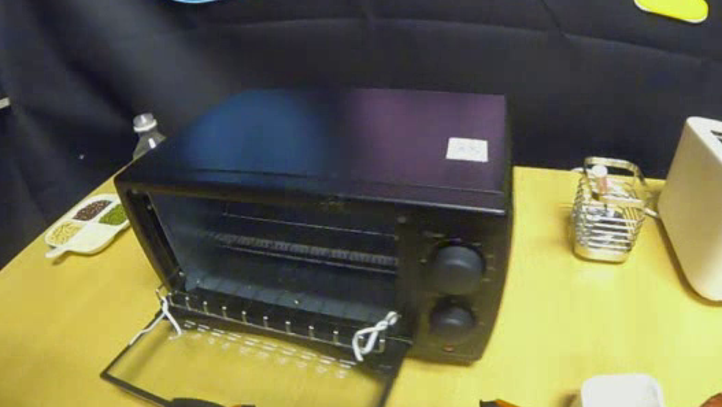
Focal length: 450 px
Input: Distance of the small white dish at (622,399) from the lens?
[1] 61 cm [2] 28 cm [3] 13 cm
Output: 2
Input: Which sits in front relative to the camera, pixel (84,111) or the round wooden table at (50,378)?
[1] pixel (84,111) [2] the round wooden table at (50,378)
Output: 2
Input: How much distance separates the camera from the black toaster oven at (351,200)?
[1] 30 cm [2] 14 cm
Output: 1
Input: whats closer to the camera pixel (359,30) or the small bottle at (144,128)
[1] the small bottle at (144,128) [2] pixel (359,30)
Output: 1
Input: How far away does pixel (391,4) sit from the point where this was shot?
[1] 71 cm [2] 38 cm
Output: 1
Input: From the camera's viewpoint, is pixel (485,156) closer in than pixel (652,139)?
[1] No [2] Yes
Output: 2
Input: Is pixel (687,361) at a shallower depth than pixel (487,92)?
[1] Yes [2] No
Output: 1
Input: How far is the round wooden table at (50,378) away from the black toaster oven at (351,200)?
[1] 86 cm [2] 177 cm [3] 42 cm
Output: 3
